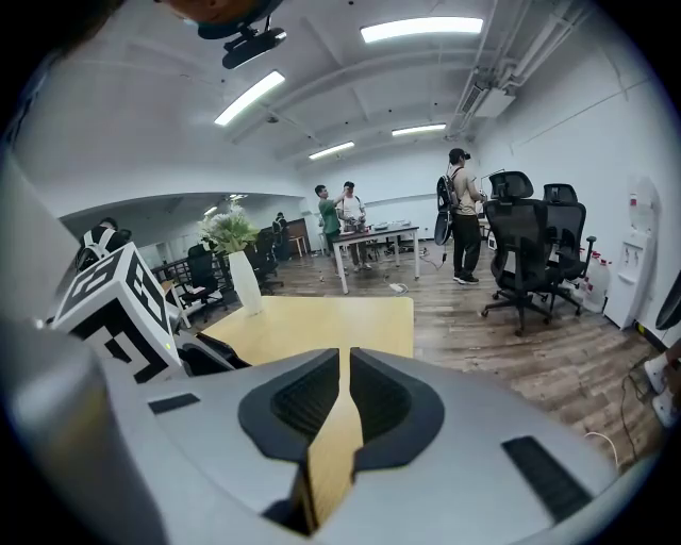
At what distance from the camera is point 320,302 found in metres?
0.507

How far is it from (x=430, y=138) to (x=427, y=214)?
243.0 cm

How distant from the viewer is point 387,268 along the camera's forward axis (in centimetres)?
300.4

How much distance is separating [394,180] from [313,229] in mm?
3366

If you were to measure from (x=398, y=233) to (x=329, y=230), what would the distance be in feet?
4.243

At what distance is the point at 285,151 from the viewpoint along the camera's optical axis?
404.7 centimetres

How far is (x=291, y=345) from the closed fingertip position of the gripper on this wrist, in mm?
261

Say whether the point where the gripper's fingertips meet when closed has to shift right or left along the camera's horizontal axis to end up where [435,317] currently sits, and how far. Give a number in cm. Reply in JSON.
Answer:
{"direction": "right", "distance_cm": 89.9}

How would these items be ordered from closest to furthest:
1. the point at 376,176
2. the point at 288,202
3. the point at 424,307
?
the point at 424,307
the point at 376,176
the point at 288,202

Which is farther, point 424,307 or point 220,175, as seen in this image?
point 220,175

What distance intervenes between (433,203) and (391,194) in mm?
1433

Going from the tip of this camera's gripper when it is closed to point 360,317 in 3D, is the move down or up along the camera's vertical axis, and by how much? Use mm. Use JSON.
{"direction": "down", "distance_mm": 59}

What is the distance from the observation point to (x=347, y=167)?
15.898ft

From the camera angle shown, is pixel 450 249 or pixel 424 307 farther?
pixel 450 249

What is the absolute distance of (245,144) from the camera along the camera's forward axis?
307.1cm

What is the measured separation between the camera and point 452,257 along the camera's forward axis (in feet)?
9.933

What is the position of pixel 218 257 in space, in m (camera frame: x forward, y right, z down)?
(2.853, -2.617, -0.311)

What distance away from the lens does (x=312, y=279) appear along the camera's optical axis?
10.404 feet

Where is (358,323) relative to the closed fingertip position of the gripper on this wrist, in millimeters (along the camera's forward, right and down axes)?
(257, 39, 66)

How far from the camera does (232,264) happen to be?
17.66 inches

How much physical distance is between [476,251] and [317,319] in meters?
2.287

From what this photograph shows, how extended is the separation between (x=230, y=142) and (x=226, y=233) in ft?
14.506

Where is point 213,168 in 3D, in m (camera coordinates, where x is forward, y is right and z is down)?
(2.507, -2.782, -2.199)

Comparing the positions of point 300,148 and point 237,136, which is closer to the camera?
point 237,136

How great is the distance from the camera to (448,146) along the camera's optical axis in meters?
3.711

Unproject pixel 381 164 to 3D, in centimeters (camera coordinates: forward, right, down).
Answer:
(454.1, 119.7, -345.7)

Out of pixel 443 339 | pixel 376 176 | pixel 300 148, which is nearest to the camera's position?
pixel 443 339
